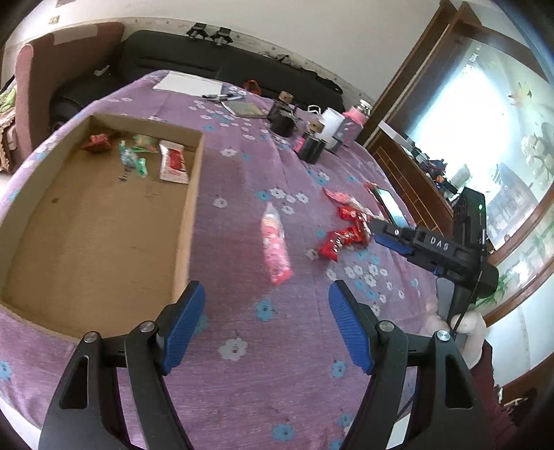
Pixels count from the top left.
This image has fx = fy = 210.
### What is the true 3D distance from the red snack packets at (x=343, y=239) to the dark sofa at (x=208, y=52)? Give it in centimetres. Leave out the unit.
151.0

### Less than 21 cm from the camera: is that where the paper sheet at (x=189, y=83) is? Reply YES or NO.
NO

### Order the dark sofa at (x=208, y=52) and the point at (x=323, y=85) by distance to the camera: which is closest?
dark sofa at (x=208, y=52)

### Which one's further back, the red snack packets at (x=343, y=239) or the phone at (x=390, y=204)?
phone

### How distant is the cardboard box at (x=194, y=194) from the white cup at (x=332, y=121)? Give it in centimetres. Leave out the unit.
47.3

### Depth-wise, the white cup at (x=332, y=121) or the white-and-red packet at (x=173, y=164): which comes first?
white-and-red packet

### What distance is the cardboard box at (x=194, y=194) from the camera at? Give it in centimetres. Leave out the unit.
21.7

